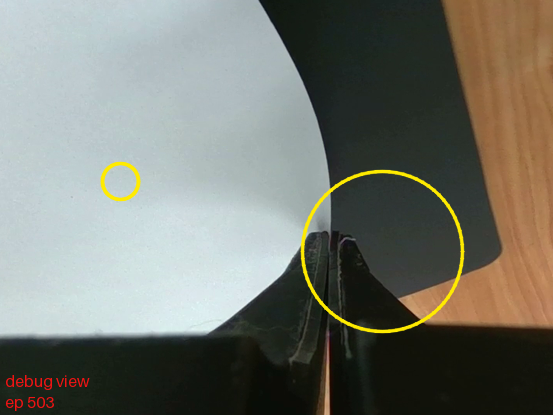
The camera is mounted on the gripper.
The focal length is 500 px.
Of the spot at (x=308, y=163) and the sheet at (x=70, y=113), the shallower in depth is the sheet at (x=70, y=113).
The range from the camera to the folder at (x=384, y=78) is 124 mm.
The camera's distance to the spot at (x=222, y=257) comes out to 175 mm.
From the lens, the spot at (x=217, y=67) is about 111 mm away.
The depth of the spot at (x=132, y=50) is 105 mm.
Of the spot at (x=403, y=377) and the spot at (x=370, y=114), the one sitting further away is the spot at (x=370, y=114).
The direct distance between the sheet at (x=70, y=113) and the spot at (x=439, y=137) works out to 99 mm.
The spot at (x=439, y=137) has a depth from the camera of 145 mm.
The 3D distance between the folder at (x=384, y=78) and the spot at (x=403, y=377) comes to 104 mm.
